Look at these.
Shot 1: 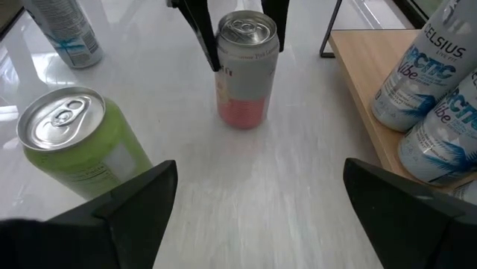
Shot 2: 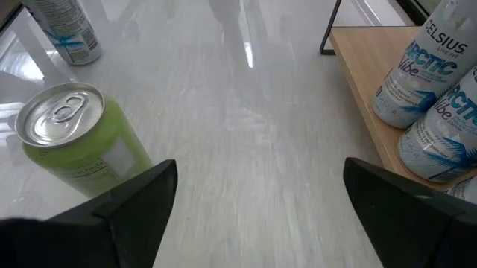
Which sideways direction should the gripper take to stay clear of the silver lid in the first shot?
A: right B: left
A
